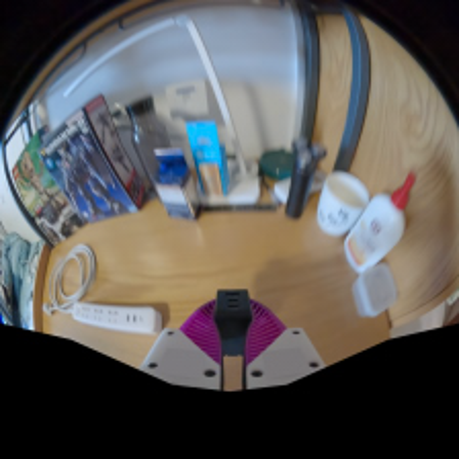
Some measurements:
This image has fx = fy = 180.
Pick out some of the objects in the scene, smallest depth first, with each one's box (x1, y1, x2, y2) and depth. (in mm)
1. white power strip: [72, 301, 162, 334]; 232 mm
2. clear glass bottle: [125, 96, 170, 189]; 265 mm
3. white paper cup: [318, 172, 369, 236]; 270 mm
4. light blue box: [186, 121, 230, 195]; 283 mm
5. game case: [84, 94, 145, 207]; 334 mm
6. white desk lamp: [64, 14, 260, 205]; 383 mm
7. dark green round container: [260, 150, 293, 182]; 404 mm

